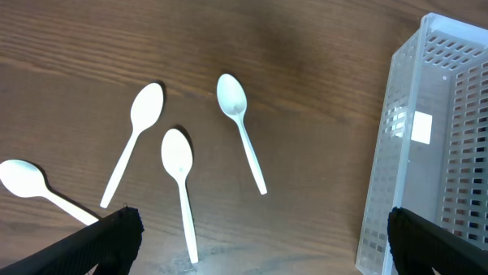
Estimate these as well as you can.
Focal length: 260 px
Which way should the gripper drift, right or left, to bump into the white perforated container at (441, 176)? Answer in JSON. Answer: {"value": "right"}
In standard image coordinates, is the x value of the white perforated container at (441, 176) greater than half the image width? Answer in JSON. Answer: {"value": "yes"}
